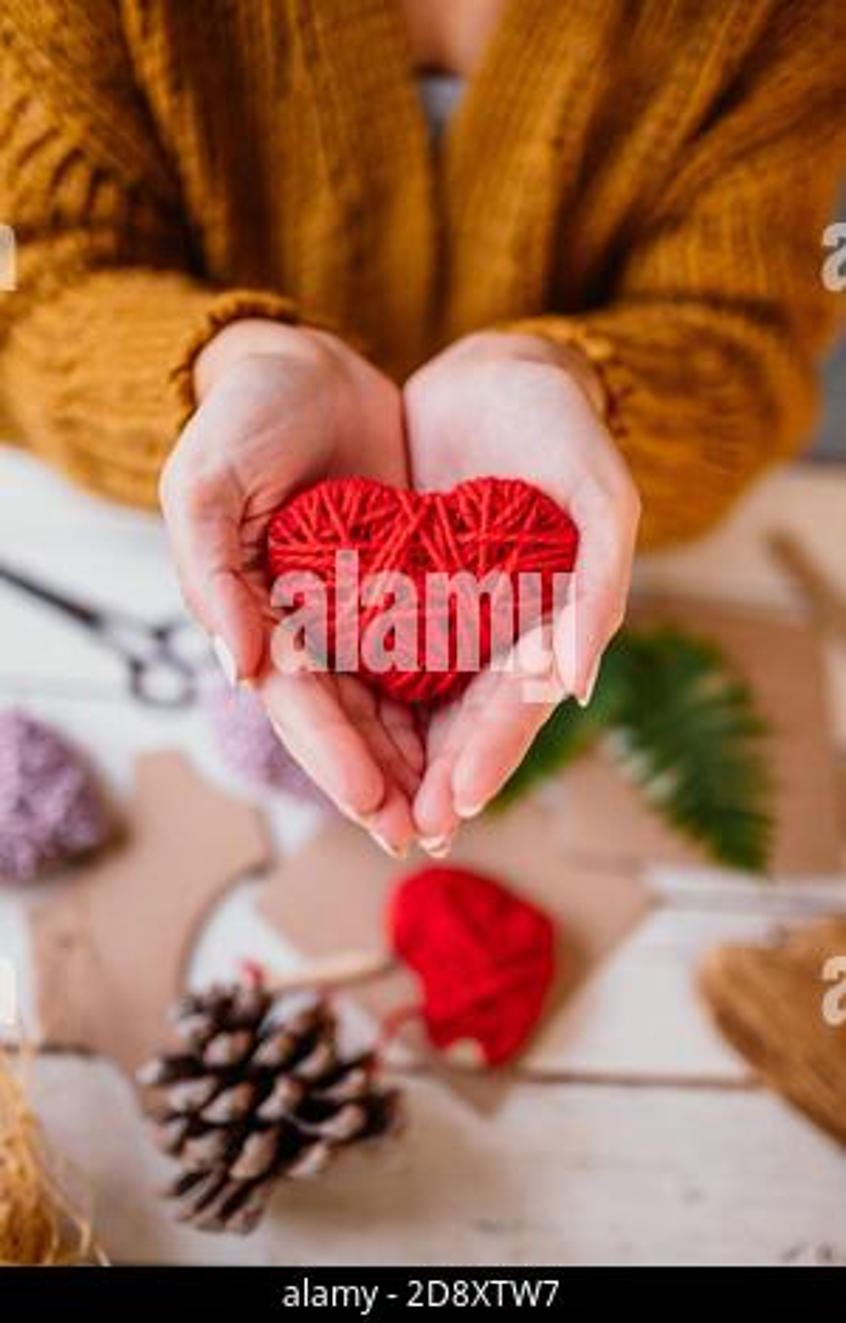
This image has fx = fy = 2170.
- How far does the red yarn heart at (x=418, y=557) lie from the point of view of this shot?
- Approximately 0.628 metres.
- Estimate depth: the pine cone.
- Approximately 0.722 metres.
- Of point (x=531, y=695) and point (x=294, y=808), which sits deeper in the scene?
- Point (x=294, y=808).
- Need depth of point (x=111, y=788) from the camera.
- Approximately 0.809 metres.
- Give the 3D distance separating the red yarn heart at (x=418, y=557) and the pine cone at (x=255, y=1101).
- Approximately 0.207 metres.
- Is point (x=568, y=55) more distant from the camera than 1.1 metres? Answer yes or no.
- No.
